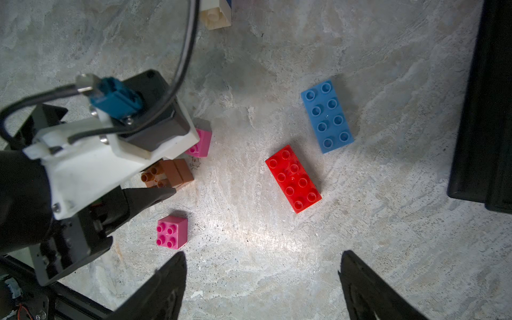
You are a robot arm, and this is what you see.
- Checking: how far is the white brick at (216,14) from my camera right now?
A) 20 centimetres
B) 7 centimetres
C) 10 centimetres
D) 14 centimetres
- A)
- Estimate the distance between the camera and the red brick at (292,178).
A) 40 centimetres
B) 19 centimetres
C) 9 centimetres
- B)
- How wide does the hand have to open to take the red brick at (292,178)?
A) 5 centimetres
B) 3 centimetres
- B)
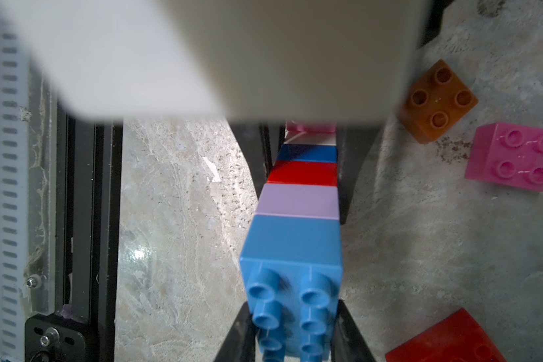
- Checking: how far is the light blue brick from my camera right now?
A) 7 centimetres
B) 4 centimetres
- A)
- How wide does the hand have to open to take the light blue brick?
A) 3 centimetres
B) 8 centimetres
C) 5 centimetres
- A)
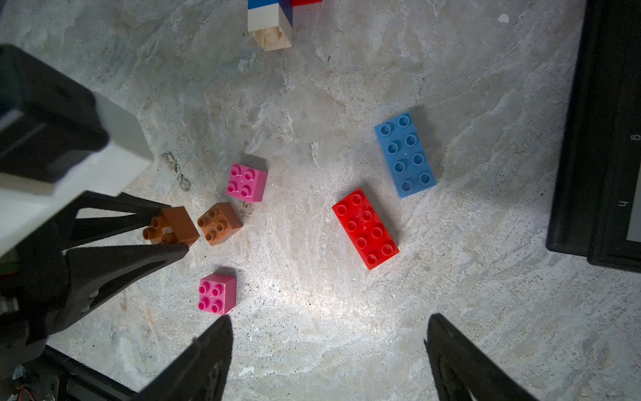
- Checking: how far is the red oblong brick at (364,228) from my camera right now?
A) 11 centimetres
B) 20 centimetres
- B)
- How wide does the hand have to open to take the blue oblong brick at (406,153)?
A) 13 centimetres
B) 6 centimetres
C) 3 centimetres
D) 2 centimetres
- C)
